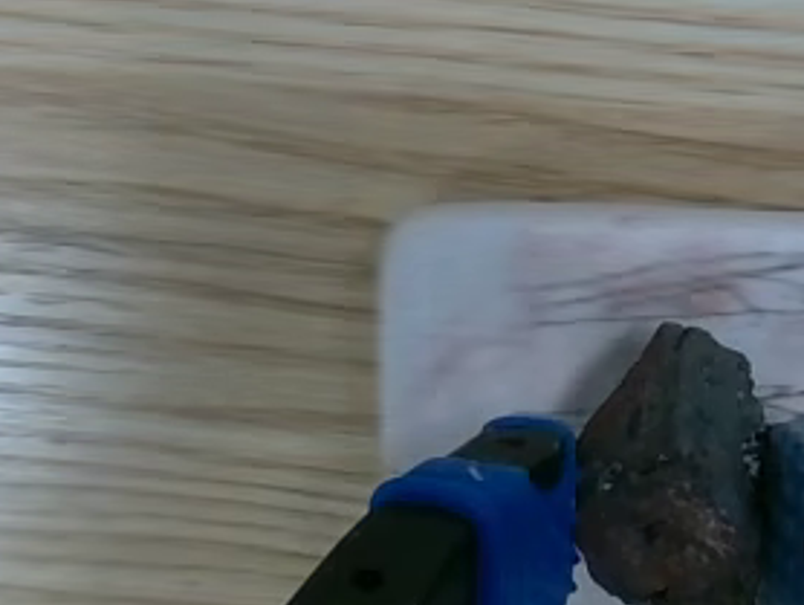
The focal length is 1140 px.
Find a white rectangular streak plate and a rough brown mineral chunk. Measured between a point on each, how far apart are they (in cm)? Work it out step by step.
White rectangular streak plate: pixel (545, 331), depth ≈ 11.6 cm
Rough brown mineral chunk: pixel (672, 458), depth ≈ 12.4 cm
Difference in the image plane ≈ 1.9 cm
Depth difference = 12.4 − 11.6 = 0.8 cm
Total distance = √(difference in the image plane² + depth difference²) = √(1.9² + 0.8²) = 2.1 cm
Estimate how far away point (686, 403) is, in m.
0.123
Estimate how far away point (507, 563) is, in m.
0.114
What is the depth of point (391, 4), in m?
0.115
